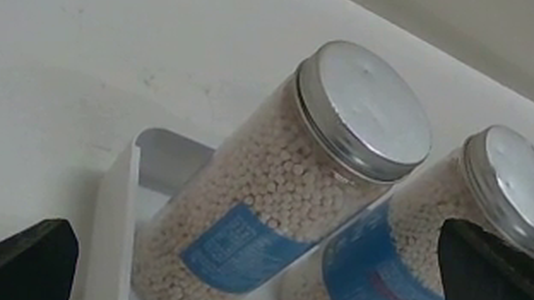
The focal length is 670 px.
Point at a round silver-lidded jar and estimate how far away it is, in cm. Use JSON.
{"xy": [343, 129], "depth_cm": 22.9}
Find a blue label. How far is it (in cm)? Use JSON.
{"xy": [373, 287], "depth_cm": 32.0}
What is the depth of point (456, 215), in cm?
28.7
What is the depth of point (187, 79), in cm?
43.1
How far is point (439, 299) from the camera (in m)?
0.312
